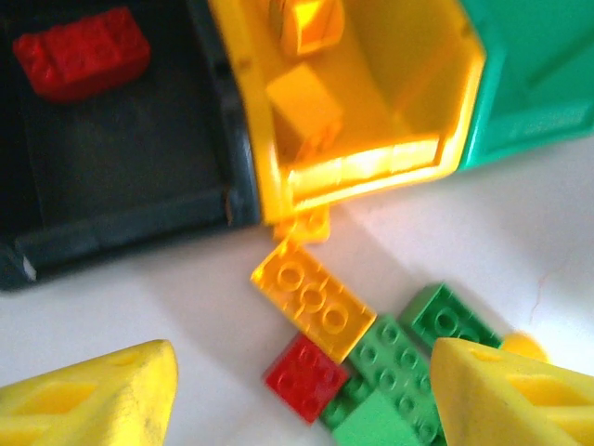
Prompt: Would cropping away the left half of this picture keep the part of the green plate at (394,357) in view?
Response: yes

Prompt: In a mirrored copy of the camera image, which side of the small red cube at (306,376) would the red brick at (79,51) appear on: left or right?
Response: right

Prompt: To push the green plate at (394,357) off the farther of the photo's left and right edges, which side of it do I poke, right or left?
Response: right

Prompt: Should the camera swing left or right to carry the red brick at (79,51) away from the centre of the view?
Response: right

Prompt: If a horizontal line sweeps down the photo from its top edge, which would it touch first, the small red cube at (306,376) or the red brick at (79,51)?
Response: the red brick

